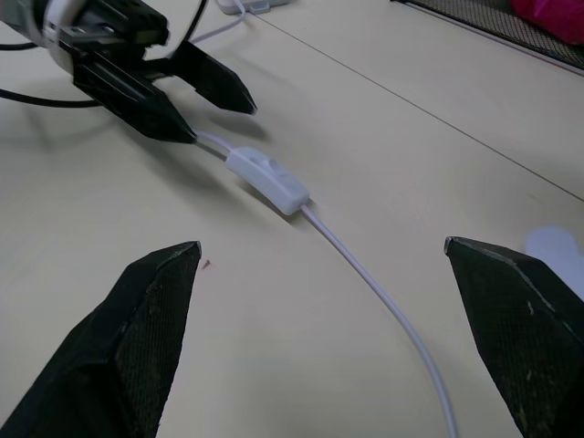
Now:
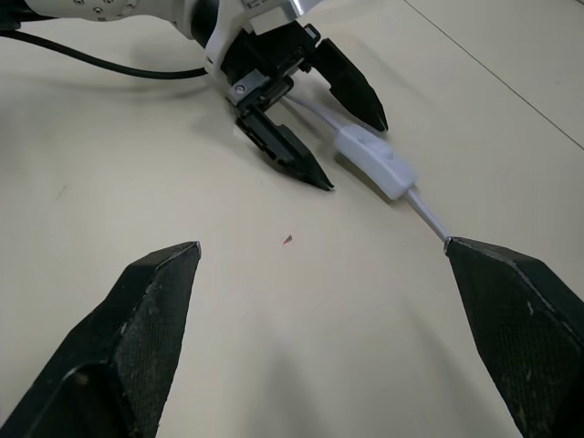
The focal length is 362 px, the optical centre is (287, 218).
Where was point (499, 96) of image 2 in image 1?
[381, 97]
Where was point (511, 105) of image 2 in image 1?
[392, 103]
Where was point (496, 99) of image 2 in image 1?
[379, 101]
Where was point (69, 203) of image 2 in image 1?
out of view
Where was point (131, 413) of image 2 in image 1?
on the gripper
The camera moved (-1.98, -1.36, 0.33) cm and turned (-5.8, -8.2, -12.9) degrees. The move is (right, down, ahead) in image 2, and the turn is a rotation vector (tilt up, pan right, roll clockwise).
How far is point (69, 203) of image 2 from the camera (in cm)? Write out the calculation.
Same point in image 1: out of view, so can't triangulate
Depth ≈ 22.0 cm
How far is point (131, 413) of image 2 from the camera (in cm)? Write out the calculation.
Same point in image 1: it moves with the camera, so can't triangulate
Depth ≈ 6.2 cm
